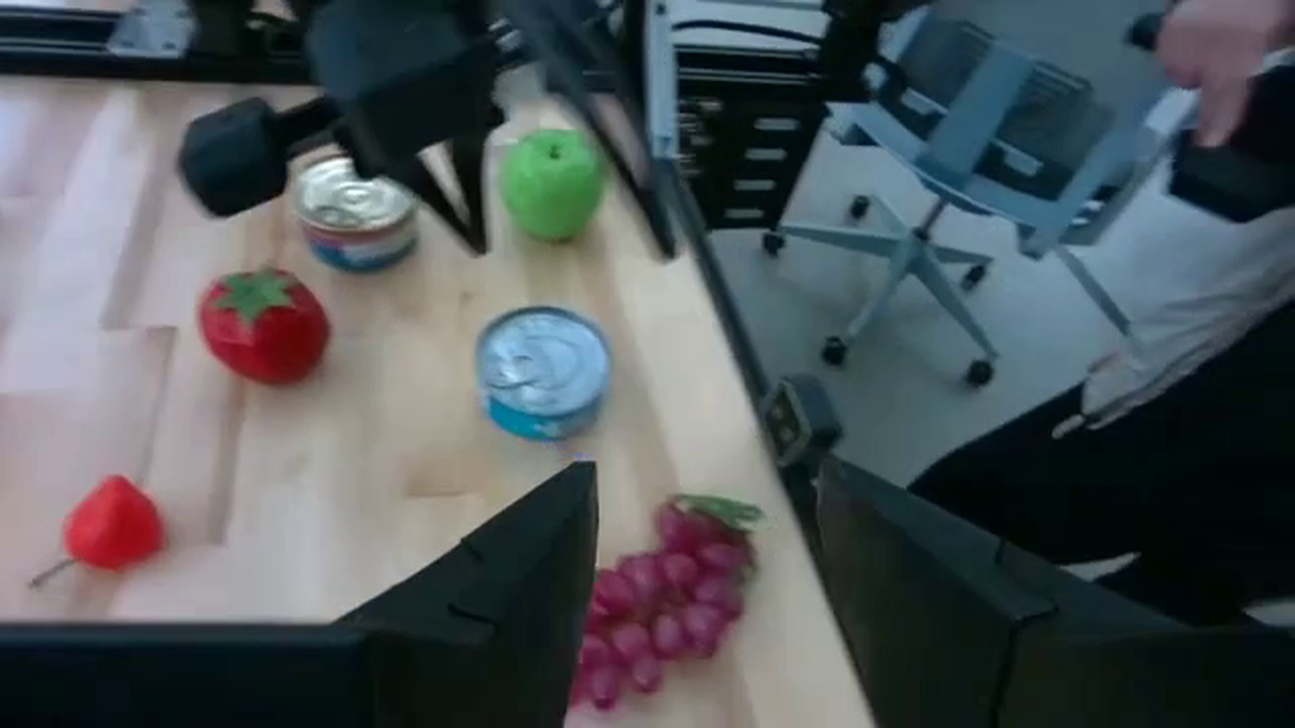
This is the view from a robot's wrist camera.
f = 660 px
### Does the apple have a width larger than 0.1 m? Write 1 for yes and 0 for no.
0

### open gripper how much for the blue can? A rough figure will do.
0.08 m

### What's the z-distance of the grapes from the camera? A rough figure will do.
0.33 m

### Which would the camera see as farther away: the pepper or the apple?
the apple

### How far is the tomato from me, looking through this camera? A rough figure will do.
0.36 m

